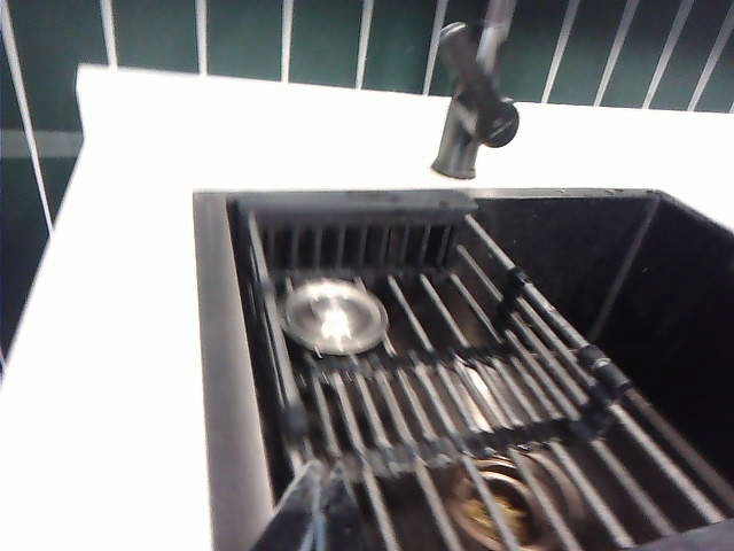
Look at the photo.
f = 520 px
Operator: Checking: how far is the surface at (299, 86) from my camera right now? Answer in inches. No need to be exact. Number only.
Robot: 21
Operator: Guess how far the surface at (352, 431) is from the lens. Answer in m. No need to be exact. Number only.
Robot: 0.33
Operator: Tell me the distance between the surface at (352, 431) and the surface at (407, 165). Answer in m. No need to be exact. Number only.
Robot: 0.31
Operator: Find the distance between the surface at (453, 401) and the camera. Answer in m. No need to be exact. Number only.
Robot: 0.36
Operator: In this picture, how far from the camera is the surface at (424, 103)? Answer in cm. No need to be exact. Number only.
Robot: 57
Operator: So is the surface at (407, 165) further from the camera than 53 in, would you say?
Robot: No
